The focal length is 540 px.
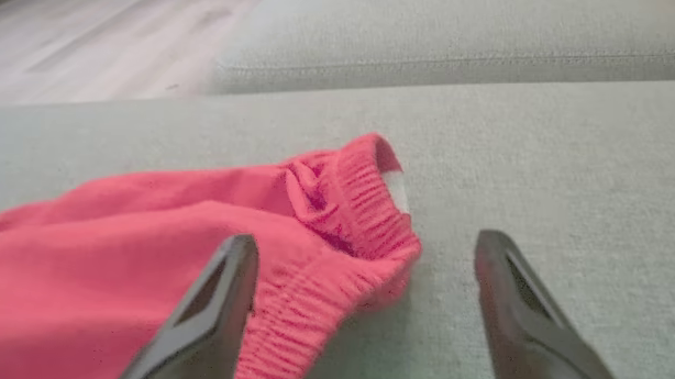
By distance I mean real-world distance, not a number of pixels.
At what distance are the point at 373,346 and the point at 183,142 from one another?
196 millimetres

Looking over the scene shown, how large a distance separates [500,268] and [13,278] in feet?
0.503

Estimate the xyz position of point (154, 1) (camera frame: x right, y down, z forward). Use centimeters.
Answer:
(-75.4, -77.7, 228.7)

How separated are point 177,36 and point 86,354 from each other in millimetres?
1822

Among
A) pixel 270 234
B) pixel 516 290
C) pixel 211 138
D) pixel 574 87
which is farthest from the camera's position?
pixel 574 87

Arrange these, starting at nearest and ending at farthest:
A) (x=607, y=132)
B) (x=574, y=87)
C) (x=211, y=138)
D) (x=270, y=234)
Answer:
1. (x=270, y=234)
2. (x=607, y=132)
3. (x=211, y=138)
4. (x=574, y=87)

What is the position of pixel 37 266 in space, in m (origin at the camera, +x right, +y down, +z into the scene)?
(-0.094, 0.024, 0.173)

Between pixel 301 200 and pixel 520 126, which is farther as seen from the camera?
pixel 520 126

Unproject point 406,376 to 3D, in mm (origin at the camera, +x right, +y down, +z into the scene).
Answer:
(22, 60, 172)

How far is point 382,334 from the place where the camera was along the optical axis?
18.6 cm

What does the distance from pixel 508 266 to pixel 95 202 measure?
172 mm

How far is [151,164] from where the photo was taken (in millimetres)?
306

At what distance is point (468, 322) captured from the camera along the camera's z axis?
0.186m

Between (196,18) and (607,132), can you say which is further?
(196,18)

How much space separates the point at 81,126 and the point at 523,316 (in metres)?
0.357

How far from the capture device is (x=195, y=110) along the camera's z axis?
1.243 ft

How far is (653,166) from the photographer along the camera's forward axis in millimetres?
257

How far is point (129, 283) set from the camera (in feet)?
0.549

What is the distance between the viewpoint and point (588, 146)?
0.920 feet

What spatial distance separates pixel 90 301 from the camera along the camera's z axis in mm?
164

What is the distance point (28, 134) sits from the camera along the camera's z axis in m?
0.372

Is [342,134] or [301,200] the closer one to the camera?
[301,200]

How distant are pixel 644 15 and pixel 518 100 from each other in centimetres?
29.2
